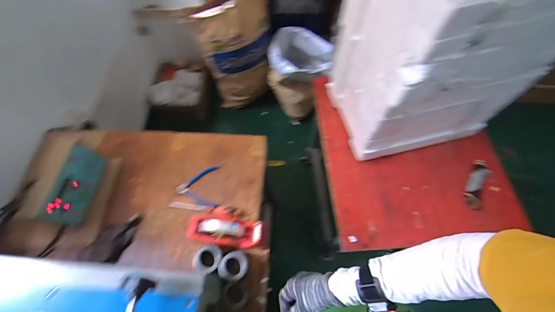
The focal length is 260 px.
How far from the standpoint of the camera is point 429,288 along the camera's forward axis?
347 millimetres

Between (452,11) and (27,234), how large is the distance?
3.449 feet

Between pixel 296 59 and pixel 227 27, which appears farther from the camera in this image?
pixel 296 59

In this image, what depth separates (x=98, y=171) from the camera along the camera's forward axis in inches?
32.50

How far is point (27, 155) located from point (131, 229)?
0.47 meters

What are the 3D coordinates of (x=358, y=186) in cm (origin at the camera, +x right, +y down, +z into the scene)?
(23.2, 8.9, 75.4)

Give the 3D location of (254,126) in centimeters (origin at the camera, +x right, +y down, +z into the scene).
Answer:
(-15.4, -19.8, 174.8)

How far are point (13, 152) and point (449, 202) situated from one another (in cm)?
134.0

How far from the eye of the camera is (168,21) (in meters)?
1.51

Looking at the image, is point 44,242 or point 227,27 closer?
point 44,242

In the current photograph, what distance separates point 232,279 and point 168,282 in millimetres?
181

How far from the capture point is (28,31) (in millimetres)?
844

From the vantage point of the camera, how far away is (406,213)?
29.23 inches

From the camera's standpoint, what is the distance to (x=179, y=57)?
166.0 cm

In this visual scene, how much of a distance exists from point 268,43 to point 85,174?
1032 mm

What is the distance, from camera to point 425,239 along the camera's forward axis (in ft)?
2.34

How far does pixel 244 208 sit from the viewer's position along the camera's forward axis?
784 mm

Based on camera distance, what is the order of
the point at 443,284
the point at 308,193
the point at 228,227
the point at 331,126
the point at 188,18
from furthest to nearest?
the point at 308,193, the point at 188,18, the point at 331,126, the point at 228,227, the point at 443,284

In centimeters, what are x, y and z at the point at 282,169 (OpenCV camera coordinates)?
(3.4, 8.8, 174.0)

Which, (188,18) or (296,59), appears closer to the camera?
(188,18)

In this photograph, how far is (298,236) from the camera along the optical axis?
147.0 cm

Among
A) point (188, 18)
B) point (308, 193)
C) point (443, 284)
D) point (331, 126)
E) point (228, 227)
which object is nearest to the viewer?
point (443, 284)

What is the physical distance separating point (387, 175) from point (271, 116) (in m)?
1.05
